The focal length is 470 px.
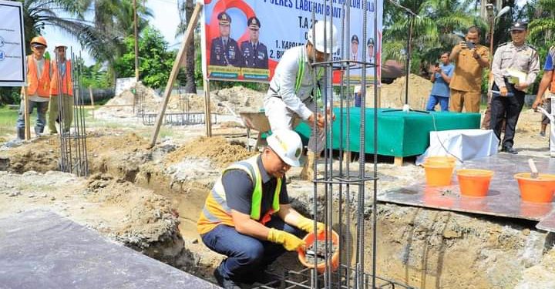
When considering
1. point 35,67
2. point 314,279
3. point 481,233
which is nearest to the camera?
point 314,279

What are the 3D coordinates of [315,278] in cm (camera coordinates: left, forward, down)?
(-24, 289, 83)

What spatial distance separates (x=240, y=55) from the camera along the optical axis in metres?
6.86

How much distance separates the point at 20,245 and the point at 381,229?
114 inches

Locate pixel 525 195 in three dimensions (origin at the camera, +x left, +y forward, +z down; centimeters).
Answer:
(-204, 385, 42)

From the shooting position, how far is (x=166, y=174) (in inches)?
226

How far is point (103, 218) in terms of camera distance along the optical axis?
3762mm

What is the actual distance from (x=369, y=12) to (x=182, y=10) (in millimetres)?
16750

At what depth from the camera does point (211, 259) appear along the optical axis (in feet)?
15.8

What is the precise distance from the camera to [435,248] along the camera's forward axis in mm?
3912

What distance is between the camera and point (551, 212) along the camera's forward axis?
348cm

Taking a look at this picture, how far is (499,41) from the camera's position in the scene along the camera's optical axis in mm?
26859

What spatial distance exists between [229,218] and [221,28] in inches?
155

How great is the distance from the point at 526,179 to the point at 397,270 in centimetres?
132

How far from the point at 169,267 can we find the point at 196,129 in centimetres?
972

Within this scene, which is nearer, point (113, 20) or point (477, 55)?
point (477, 55)

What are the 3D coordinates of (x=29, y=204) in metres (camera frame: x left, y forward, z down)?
(2.19, 4.13, 0.53)

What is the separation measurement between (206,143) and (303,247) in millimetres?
3411

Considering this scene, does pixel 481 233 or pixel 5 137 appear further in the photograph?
pixel 5 137

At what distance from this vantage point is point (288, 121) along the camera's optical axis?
14.2 feet

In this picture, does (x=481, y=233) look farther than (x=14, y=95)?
No

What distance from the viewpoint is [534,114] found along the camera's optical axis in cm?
1623

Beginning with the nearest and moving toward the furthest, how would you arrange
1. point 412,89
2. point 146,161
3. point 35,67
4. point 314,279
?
point 314,279
point 146,161
point 35,67
point 412,89
